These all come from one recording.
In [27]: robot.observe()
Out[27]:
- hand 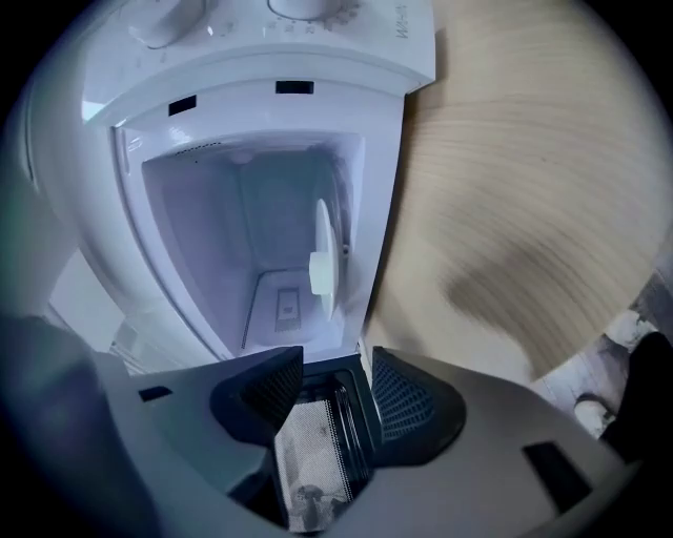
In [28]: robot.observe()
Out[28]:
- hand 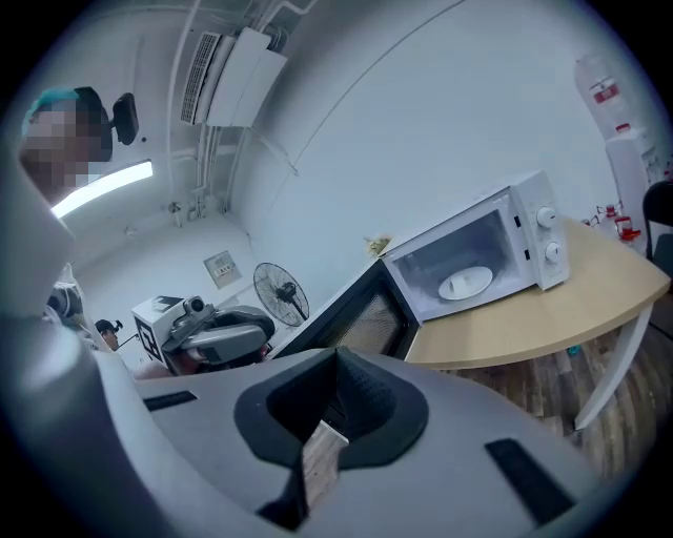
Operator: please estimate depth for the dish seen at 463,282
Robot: ~36.7 cm
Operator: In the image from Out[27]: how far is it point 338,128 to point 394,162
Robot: ~5.0 cm
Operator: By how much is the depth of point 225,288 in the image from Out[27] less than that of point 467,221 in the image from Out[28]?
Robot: 4.8 cm
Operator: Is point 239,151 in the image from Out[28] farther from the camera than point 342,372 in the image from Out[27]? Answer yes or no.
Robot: yes
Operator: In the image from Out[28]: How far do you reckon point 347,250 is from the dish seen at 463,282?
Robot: ~128.3 cm
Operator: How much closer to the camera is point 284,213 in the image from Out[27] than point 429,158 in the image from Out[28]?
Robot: 48.1 cm
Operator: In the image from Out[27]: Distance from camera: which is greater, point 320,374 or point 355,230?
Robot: point 320,374
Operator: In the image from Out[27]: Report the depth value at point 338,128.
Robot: ~9.1 cm
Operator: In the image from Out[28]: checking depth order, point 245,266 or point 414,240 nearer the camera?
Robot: point 414,240
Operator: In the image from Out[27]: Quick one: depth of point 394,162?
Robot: ~10.6 cm
